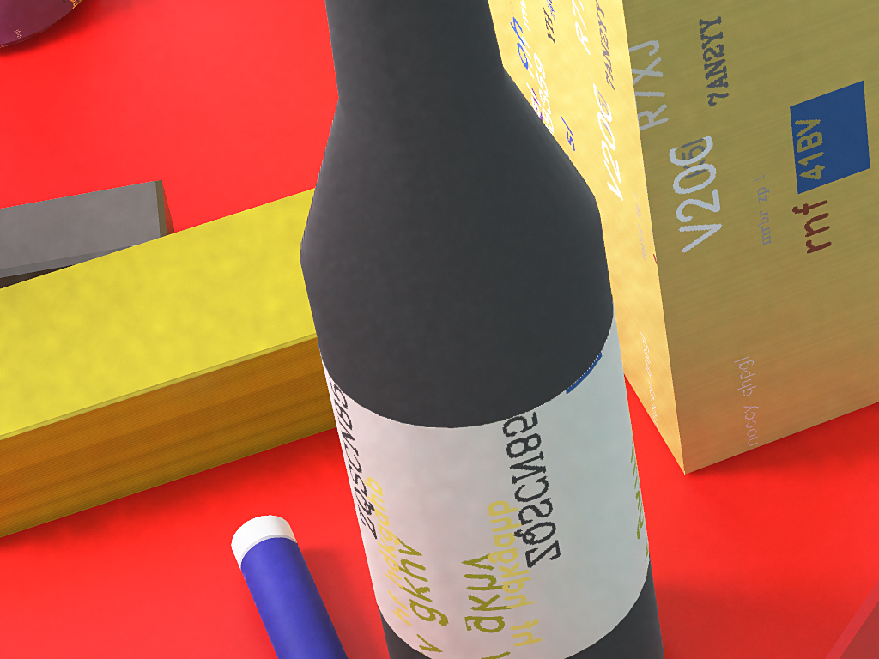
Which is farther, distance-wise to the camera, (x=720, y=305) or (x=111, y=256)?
(x=111, y=256)

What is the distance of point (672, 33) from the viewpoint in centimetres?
77.3

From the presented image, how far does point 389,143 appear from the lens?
2.274ft

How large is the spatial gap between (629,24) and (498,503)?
0.105 metres

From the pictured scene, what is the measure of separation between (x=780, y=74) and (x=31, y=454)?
202 millimetres

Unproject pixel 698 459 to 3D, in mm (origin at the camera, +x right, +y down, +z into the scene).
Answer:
(60, 30, 862)

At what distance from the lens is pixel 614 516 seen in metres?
0.764

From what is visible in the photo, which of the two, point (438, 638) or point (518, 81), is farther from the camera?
point (518, 81)

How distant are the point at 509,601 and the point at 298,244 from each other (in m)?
0.158

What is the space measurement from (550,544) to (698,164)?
0.098m

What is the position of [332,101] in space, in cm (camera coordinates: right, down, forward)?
(-2.8, -6.0, 97.6)

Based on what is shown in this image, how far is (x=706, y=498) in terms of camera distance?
0.859 m

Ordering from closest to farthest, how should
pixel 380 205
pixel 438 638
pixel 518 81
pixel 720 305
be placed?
pixel 380 205 < pixel 438 638 < pixel 720 305 < pixel 518 81

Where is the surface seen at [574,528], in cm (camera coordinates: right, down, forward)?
(2.8, 4.1, 75.4)

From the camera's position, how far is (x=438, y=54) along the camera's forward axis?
67.9 centimetres

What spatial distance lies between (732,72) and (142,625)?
7.57 inches

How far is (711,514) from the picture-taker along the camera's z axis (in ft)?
2.805

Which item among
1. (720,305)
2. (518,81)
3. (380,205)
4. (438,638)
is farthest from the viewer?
(518,81)

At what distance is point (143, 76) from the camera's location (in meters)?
0.994

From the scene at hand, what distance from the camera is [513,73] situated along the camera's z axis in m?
0.891

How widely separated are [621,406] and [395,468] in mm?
49

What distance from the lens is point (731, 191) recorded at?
2.656 ft

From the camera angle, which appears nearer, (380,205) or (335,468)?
(380,205)
